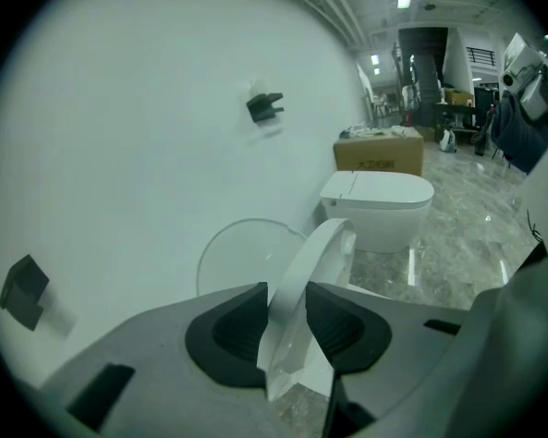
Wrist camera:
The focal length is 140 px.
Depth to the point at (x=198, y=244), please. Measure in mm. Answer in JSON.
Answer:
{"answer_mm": 477}
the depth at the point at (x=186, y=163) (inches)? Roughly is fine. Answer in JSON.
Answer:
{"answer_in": 16}
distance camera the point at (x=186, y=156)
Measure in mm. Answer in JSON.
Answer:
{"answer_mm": 409}
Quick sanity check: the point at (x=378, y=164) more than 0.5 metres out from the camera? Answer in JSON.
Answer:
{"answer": true}
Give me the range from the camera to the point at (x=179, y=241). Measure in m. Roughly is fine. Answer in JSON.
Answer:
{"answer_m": 0.43}
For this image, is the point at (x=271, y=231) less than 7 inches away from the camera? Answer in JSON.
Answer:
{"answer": false}
